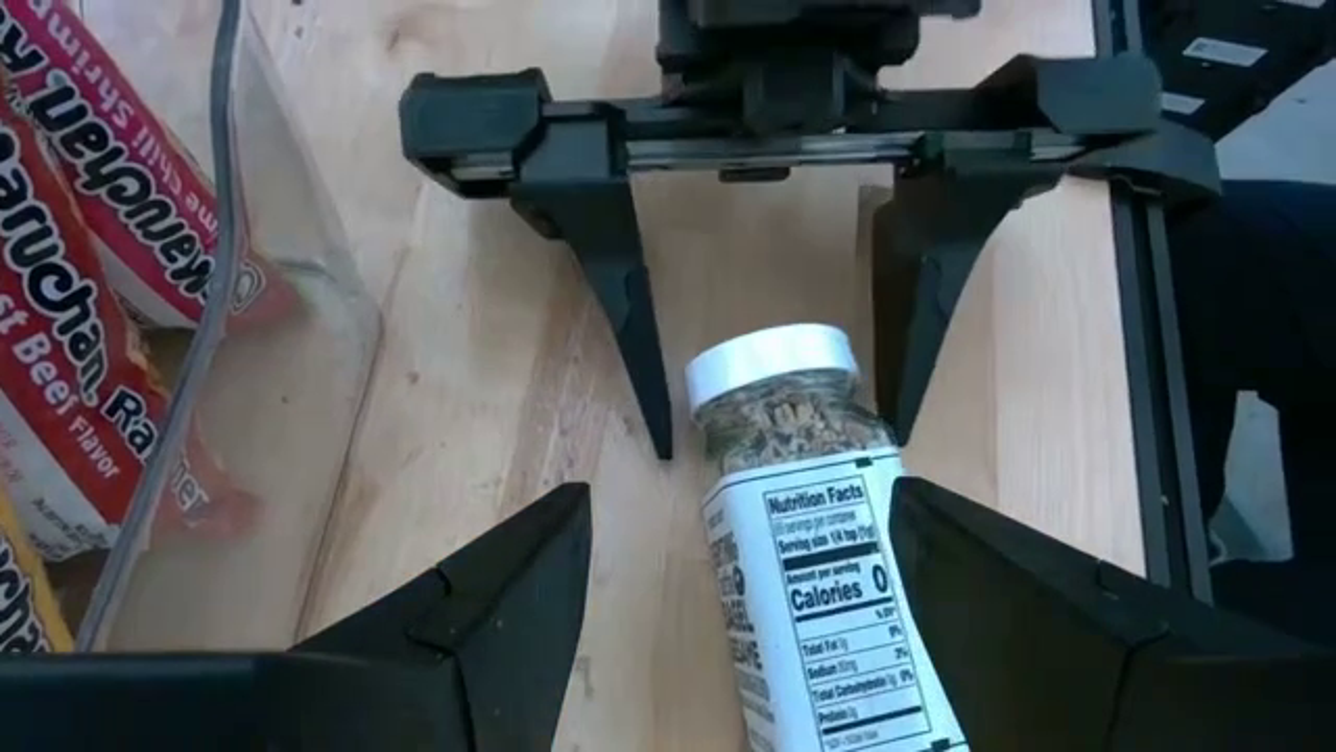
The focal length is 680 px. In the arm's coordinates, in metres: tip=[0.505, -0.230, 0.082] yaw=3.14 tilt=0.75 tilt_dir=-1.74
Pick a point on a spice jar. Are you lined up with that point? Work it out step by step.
Spice jar: pixel (804, 554)
Going straight down, the gripper lands at: (667, 566)
Offset right in the picture ≈ 0.023 m
Offset up in the picture ≈ -0.003 m
Picture right, in the arm's axes = (cos(yaw), sin(yaw)) = (cos(3.14), sin(3.14)) = (-1.000, 0.002)
Picture up, in the arm's axes = (-sin(yaw), cos(yaw)) = (-0.002, -1.000)
Move = offset right × picture right + offset up × picture up = 0.023 × (-1.000, 0.002) + (-0.003) × (-0.002, -1.000) = (-0.023, 0.003) m
Target = tip + move = (0.505, -0.230) + (-0.023, 0.003) = (0.482, -0.227) m
Distance to move = √((-0.023)² + 0.003²) = 0.023 m
Lined up (within 0.02 m)? 0.023 ≥ 0.02, so no
